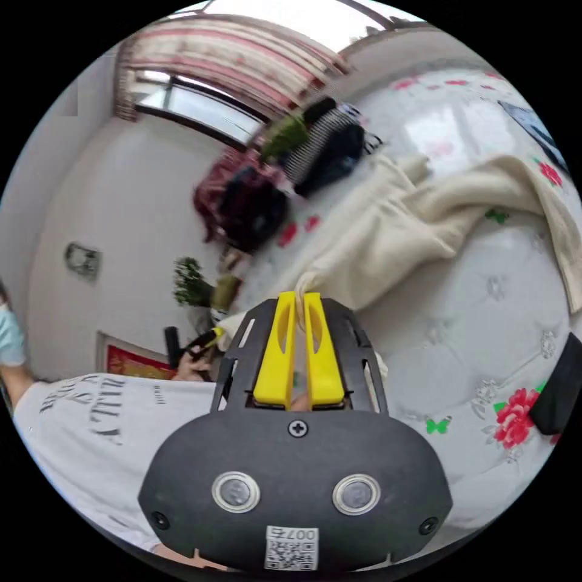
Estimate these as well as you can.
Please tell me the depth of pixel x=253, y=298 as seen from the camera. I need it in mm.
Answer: 953 mm
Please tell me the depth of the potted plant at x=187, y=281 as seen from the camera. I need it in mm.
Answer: 1461 mm
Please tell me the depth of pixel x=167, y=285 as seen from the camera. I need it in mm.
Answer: 1721 mm
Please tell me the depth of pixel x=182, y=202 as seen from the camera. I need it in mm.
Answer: 1684 mm
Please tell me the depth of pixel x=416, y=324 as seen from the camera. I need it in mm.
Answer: 248 mm
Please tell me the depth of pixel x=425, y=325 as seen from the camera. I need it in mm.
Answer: 232 mm
